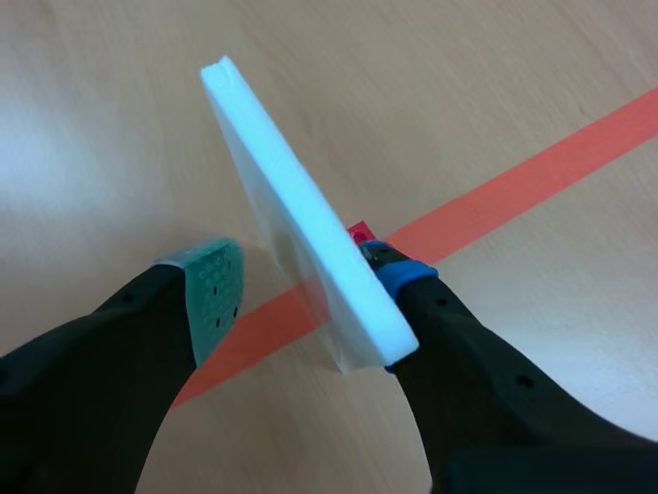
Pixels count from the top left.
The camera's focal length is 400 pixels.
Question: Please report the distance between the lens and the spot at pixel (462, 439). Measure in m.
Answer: 0.064 m.

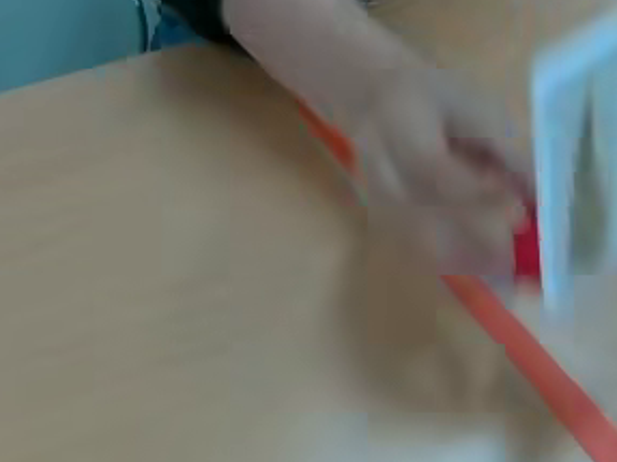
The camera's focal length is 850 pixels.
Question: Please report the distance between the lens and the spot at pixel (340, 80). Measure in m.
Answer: 0.477 m.

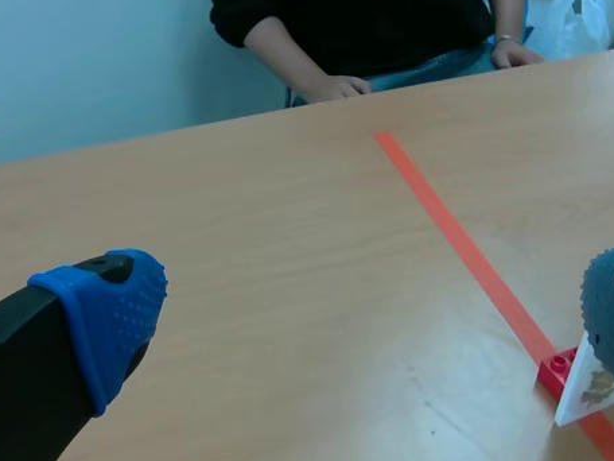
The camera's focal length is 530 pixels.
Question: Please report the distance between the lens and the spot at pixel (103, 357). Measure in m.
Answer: 0.095 m.

